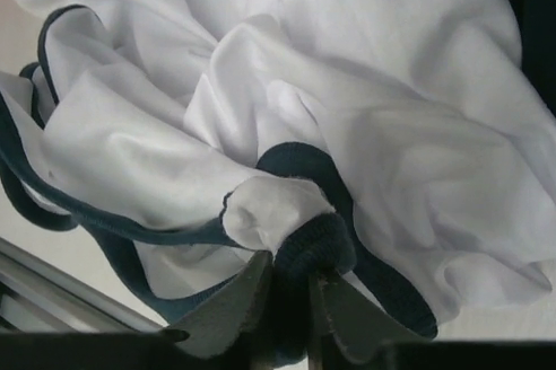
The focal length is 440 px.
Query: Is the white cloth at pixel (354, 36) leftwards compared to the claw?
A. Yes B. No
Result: B
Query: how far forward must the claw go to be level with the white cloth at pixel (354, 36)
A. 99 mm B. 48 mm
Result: B
